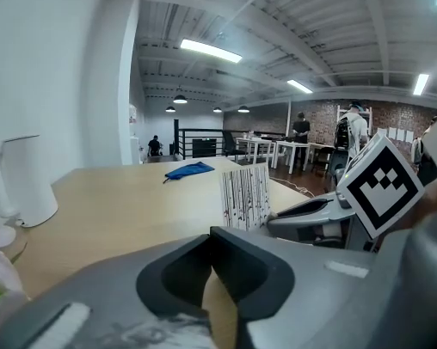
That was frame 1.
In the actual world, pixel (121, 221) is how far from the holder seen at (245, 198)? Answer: 29 centimeters
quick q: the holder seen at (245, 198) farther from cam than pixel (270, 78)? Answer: No
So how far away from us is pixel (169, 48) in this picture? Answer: 209 centimeters
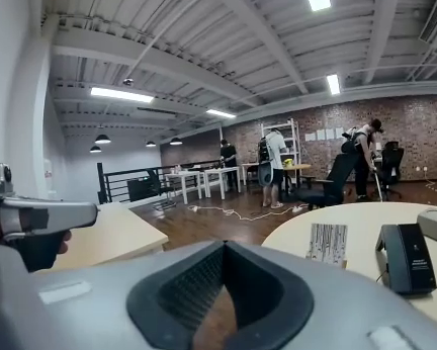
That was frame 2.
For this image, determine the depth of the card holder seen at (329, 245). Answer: 29 centimeters
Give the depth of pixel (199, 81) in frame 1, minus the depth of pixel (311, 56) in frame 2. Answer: 195 centimeters
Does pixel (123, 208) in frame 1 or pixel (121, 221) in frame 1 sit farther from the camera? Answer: Pixel (123, 208) in frame 1
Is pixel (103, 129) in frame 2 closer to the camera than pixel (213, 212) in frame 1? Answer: No
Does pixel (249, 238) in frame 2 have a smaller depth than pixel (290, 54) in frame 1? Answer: Yes
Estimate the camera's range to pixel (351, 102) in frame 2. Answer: 303 centimeters
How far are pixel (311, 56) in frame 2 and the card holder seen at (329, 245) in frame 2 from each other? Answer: 348 centimeters
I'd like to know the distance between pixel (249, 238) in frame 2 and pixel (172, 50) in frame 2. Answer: 314 centimeters
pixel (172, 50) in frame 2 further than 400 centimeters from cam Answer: No
